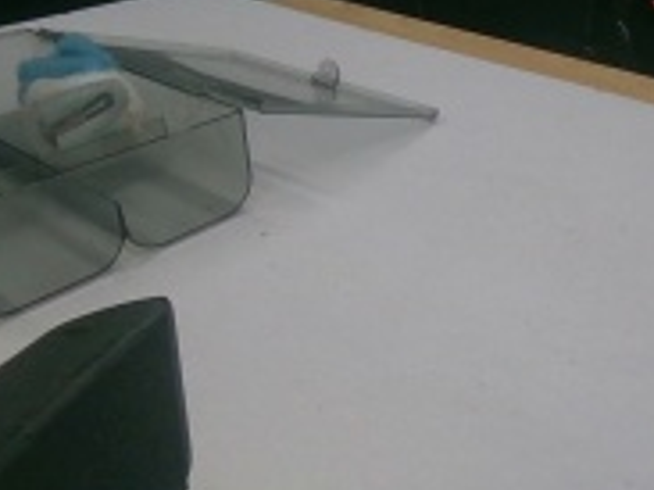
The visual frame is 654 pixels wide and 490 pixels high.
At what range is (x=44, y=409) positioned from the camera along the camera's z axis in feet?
0.224

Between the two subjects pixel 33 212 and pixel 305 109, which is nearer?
pixel 33 212

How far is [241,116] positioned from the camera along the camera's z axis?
328 mm

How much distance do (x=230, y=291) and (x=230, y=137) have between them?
0.226ft

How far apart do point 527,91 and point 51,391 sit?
0.424 meters

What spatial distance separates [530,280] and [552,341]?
0.037m

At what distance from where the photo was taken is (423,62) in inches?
20.20

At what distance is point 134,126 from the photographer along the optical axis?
38.6 centimetres

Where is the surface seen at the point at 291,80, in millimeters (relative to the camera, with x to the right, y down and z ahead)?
(-19, -99, 487)

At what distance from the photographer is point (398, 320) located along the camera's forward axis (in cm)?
27.4

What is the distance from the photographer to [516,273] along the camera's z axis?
29.2 centimetres

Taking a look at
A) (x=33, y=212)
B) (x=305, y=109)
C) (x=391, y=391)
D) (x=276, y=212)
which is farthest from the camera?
(x=305, y=109)

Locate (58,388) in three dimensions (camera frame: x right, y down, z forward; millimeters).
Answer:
(-22, 12, 71)

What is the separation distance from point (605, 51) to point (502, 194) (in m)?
1.788

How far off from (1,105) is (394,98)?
20.9 centimetres

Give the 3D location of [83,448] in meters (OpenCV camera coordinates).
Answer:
(-0.021, 0.018, 0.072)

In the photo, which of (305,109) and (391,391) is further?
(305,109)

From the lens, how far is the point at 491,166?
0.373m

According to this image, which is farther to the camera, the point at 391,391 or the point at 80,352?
the point at 391,391

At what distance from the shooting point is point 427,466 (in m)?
0.213

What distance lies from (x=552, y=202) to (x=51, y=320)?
8.08 inches

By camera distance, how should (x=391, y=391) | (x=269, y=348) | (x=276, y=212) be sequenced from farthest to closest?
(x=276, y=212) → (x=269, y=348) → (x=391, y=391)

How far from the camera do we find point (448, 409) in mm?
232
